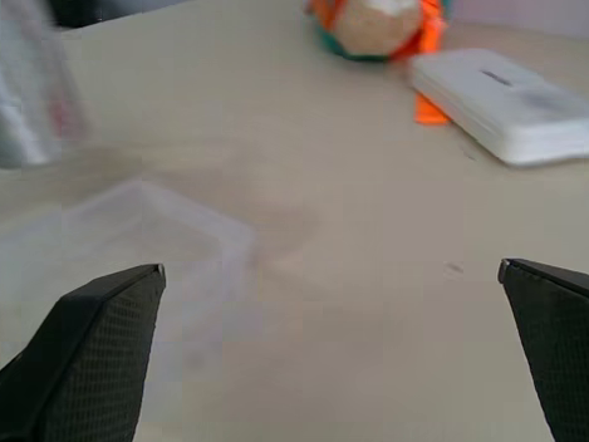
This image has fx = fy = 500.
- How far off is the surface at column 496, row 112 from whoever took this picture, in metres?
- 0.381 metres
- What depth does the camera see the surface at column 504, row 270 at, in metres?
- 0.100 metres
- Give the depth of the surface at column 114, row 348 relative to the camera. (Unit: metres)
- 0.075 metres
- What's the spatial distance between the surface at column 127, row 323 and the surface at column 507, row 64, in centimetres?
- 47.3 centimetres
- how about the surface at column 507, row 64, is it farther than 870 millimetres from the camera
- no
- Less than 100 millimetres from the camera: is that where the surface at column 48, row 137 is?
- no
